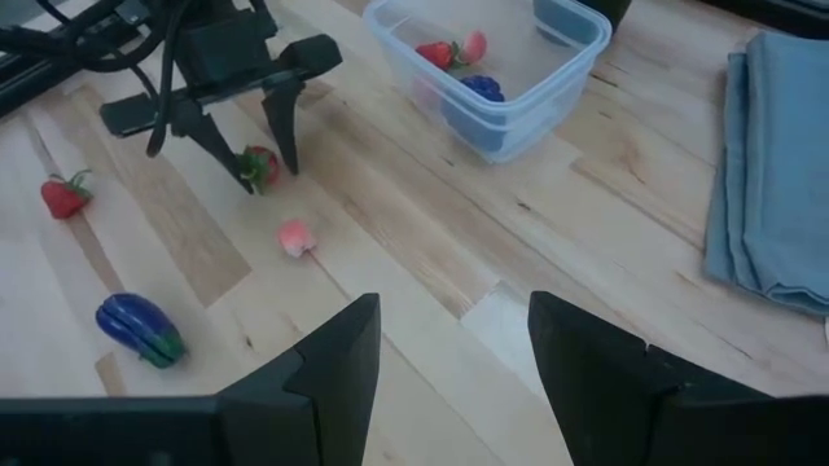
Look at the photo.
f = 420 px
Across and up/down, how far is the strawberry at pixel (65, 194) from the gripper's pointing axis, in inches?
left by 13.0 inches, down by 1.7 inches

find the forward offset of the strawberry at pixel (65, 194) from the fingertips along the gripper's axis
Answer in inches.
10.7 inches

